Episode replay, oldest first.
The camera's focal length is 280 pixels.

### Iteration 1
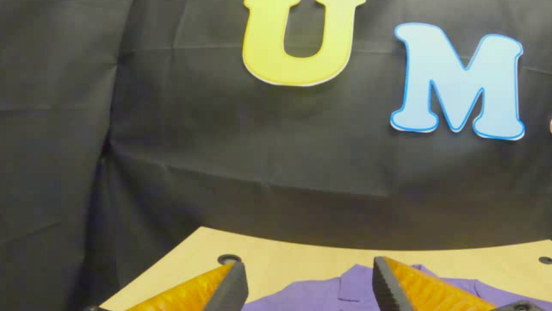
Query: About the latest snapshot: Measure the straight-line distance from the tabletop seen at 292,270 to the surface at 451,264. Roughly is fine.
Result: about 430 mm
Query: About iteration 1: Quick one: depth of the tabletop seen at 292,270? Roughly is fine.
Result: about 604 mm

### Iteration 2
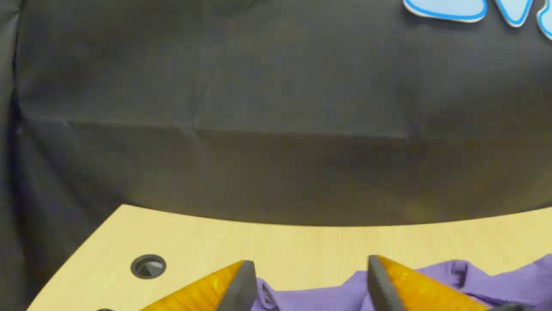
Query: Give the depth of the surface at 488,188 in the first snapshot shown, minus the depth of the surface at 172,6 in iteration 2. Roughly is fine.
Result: 234 mm
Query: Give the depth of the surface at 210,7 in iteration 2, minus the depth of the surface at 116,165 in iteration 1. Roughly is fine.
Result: -581 mm
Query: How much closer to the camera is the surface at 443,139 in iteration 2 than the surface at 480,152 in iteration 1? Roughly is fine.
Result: 226 mm
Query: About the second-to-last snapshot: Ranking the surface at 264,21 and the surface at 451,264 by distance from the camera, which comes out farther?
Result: the surface at 264,21
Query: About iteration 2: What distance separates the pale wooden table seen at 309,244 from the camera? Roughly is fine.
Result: about 414 mm
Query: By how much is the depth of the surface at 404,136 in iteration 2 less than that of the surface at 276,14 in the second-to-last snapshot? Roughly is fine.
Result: 336 mm
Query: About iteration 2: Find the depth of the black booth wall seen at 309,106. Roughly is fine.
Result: about 370 mm
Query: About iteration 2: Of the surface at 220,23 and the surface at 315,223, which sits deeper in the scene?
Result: the surface at 315,223
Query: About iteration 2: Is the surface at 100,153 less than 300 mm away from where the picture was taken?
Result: no
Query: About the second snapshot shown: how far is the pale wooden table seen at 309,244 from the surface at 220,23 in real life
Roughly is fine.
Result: about 400 mm
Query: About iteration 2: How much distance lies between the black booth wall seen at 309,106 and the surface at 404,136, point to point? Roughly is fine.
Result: about 145 mm
